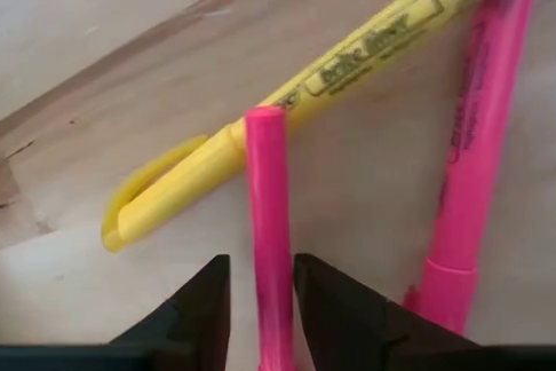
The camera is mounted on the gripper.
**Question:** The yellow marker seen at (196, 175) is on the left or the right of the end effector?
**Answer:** Left

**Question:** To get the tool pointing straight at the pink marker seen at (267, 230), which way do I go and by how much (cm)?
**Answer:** Left by 0.2 centimetres; up by 2.0 centimetres

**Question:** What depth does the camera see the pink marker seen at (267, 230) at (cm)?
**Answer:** 9.0 centimetres

